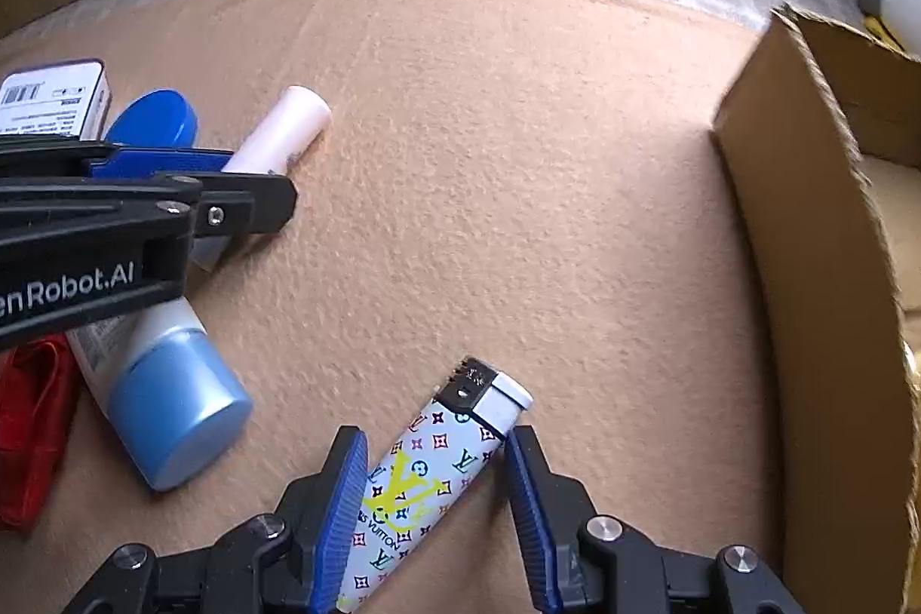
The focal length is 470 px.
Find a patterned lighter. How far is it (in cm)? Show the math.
Location: (425, 476)
Opposite edges: (382, 459), (445, 512)
Span in the image = sqrt((445 - 382)^2 + (512 - 459)^2) = 82 px
Real span ≈ 2.2 cm
Distance from the camera = focal length * real span / span in the image = 470 * 2.2 / 82 = 12.6 cm
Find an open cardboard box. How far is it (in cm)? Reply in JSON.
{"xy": [809, 219], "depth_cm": 9.8}
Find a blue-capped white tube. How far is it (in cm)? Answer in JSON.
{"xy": [168, 400], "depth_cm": 11.3}
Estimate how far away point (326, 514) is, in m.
0.082
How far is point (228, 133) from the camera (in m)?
0.169
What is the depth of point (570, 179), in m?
0.150
